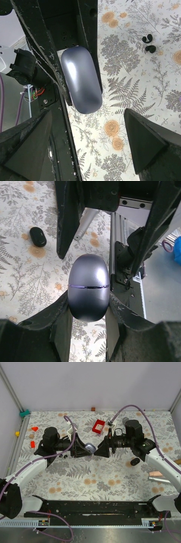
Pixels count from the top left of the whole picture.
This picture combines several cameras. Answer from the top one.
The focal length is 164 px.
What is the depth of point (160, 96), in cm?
37.5
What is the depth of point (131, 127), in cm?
12.3
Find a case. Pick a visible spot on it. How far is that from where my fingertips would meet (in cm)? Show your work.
Where the fingertips would meet: pixel (87, 112), depth ≈ 14.9 cm
Case: pixel (81, 79), depth ≈ 13.2 cm
Forward = object depth - fingertip depth = 13.2 - 14.9 = -1.7 cm
Right of the fingertips ≈ -0.5 cm
Down from the fingertips ≈ -2.9 cm
Distance = √(forward² + right² + down²) = √((-1.7)² + (-0.5)² + (-2.9)²) = 3.4 cm
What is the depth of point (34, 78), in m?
0.514
